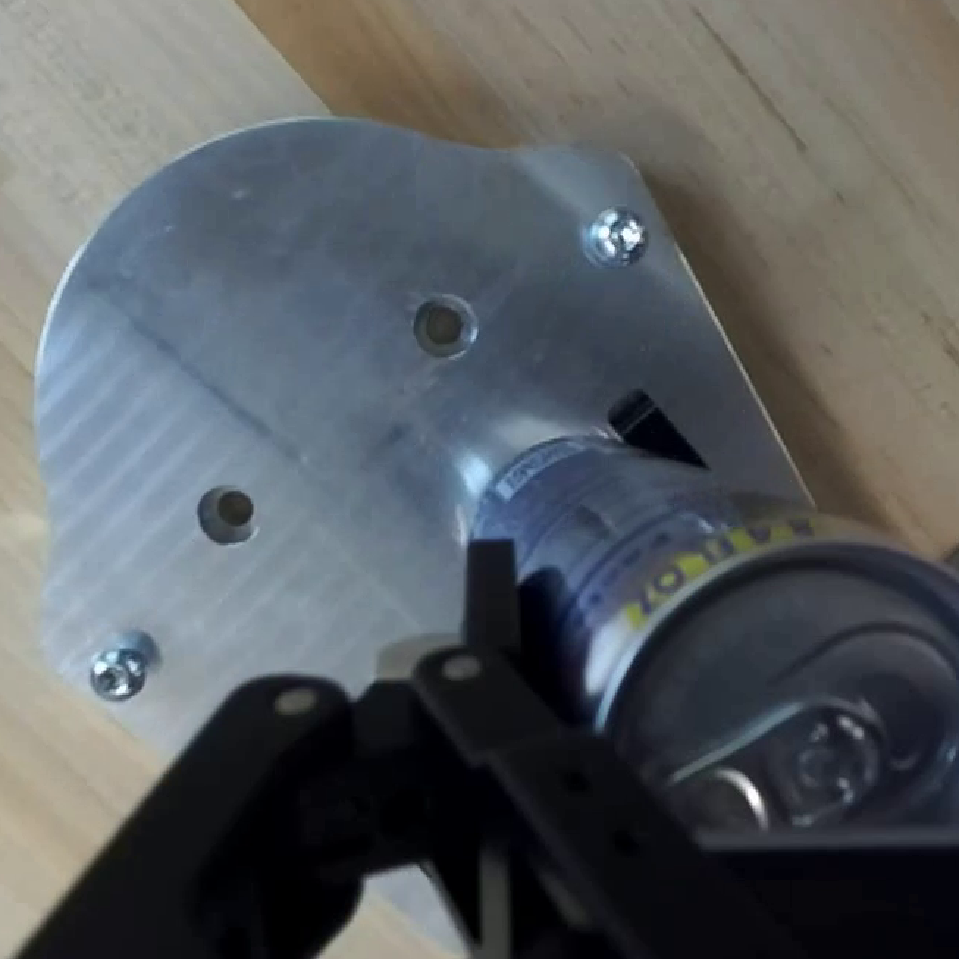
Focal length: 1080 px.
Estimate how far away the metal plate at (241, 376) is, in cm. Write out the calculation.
Real size ≈ 16.6 cm
Opposite edges: (51, 518), (675, 245)
Size in pixels = √((675 − 51)² + (518 − 245)²) = 681 px
Distance from the camera = focal length × real size ÷ size in pixels = 1080 × 16.6 ÷ 681 = 26.3 cm
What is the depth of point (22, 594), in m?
0.286
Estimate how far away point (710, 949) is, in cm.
7.5
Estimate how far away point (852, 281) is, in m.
0.288
